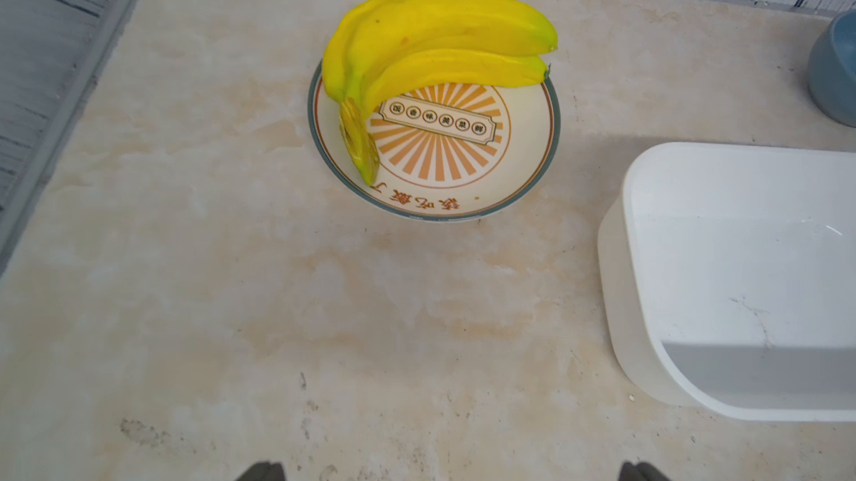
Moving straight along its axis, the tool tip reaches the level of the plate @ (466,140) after 25.3 centimeters.
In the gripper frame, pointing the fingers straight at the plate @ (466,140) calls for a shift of 2.6 centimeters to the right and 2.4 centimeters up.
